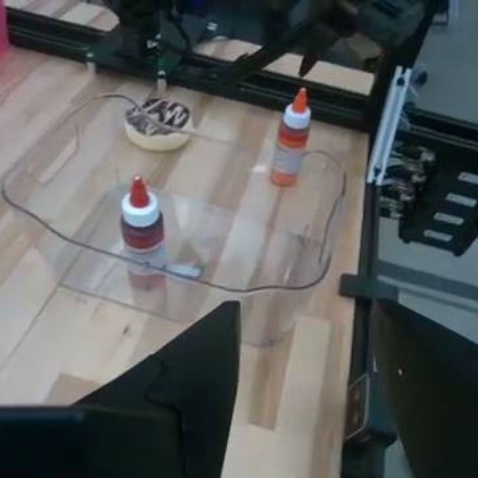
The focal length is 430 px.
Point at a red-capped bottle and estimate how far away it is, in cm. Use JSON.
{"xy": [144, 237], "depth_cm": 34.6}
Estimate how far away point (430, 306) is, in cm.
154.1
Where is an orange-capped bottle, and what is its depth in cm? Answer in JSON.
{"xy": [294, 128], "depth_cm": 47.0}
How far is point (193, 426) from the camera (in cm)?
6.3
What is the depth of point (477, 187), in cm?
64.8
